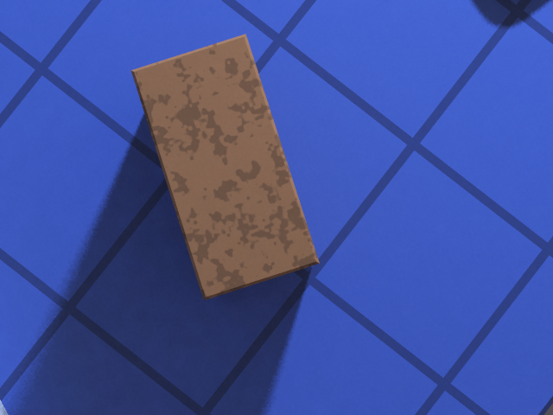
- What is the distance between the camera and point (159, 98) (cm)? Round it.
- 34cm.
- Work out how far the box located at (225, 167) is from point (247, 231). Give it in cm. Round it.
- 2cm.
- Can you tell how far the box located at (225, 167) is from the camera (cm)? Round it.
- 34cm.
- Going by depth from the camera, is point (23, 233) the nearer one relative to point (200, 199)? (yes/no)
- No.
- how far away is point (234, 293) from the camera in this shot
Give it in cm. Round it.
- 39cm.
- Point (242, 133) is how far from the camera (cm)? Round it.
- 34cm.
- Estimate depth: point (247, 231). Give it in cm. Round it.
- 34cm.
